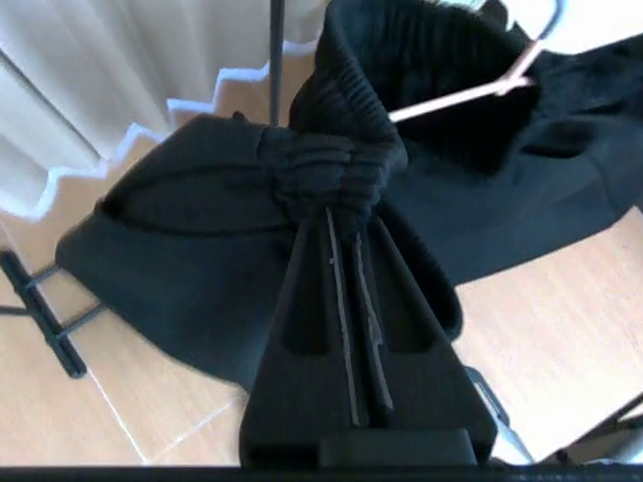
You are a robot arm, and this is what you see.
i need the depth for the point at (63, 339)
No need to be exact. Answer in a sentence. The point at (63, 339) appears at a camera distance of 114 centimetres.
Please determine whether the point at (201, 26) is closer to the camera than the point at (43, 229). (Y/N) Y
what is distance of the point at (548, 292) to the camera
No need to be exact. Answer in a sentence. The point at (548, 292) is at a depth of 132 centimetres.
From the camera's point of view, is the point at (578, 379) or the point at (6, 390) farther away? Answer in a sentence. Between the point at (6, 390) and the point at (578, 379), the one lying at greater depth is the point at (578, 379).
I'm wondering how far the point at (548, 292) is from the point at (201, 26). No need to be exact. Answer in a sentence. Measured point to point, the point at (201, 26) and the point at (548, 292) are 121 centimetres apart.
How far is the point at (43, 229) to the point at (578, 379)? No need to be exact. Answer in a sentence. distance from the point at (43, 229) to the point at (578, 379) is roughly 159 centimetres
